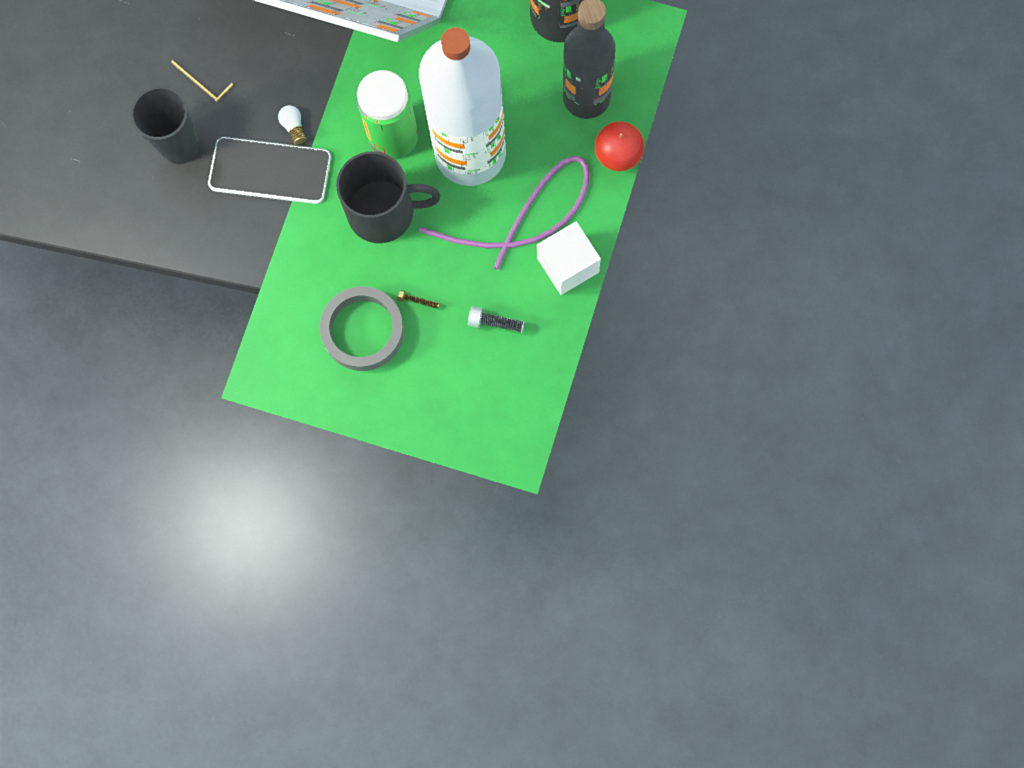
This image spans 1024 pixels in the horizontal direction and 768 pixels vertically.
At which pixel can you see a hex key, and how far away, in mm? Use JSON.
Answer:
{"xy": [200, 85], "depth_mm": 1902}

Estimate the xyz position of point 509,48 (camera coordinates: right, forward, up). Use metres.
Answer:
(-0.003, 1.906, 0.422)

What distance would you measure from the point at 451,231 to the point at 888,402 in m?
0.920

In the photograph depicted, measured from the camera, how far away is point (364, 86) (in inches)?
69.02

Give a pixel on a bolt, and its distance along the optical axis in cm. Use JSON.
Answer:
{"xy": [417, 300], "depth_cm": 182.6}

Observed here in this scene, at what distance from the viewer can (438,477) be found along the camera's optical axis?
242.6cm

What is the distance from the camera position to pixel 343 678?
2.358 m

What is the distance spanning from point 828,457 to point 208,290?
104.6cm

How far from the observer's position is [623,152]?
181.7cm

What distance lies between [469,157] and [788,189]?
2.970 feet

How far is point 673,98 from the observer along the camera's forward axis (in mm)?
2561

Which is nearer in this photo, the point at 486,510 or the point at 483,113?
the point at 483,113

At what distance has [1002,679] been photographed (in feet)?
7.659

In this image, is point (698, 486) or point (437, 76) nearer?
point (437, 76)

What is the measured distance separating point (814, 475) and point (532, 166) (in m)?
0.820

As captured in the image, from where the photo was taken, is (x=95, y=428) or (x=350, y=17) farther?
(x=95, y=428)

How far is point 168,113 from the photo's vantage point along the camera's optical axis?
184.9 centimetres

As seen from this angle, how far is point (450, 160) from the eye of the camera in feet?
5.891

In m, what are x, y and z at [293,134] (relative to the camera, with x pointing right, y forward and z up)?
(-0.269, 1.867, 0.307)
